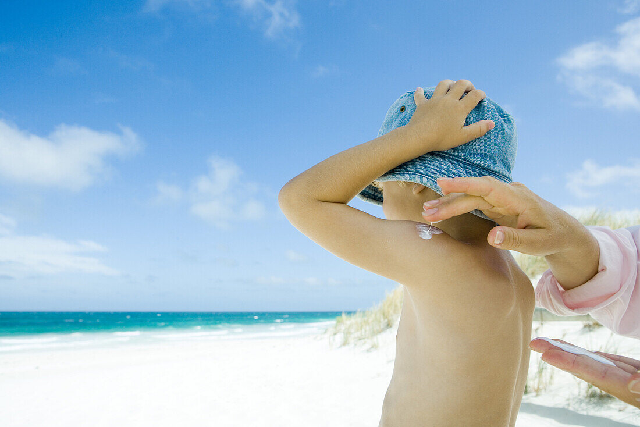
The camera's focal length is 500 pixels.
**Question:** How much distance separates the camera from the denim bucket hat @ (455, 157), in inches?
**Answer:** It's roughly 22.7 inches from the lens.

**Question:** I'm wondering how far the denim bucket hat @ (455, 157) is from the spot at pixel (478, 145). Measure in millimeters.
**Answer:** Roughly 34 millimeters.

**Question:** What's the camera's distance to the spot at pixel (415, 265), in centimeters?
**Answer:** Depth: 51.9 centimeters.

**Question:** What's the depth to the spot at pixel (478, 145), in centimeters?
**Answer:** Around 58.5 centimeters.

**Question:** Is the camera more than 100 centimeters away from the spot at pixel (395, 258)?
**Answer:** No

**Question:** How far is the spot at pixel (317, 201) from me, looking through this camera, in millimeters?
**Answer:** 557 millimeters from the camera.

